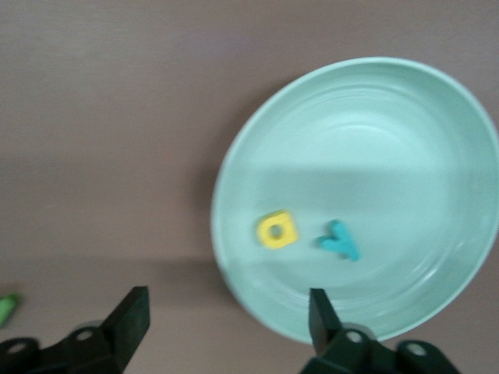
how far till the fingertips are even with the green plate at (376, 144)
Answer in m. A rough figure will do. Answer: 0.05
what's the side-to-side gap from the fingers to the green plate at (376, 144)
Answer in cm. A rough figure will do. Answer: right: 10
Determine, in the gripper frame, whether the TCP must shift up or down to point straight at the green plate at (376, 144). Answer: up
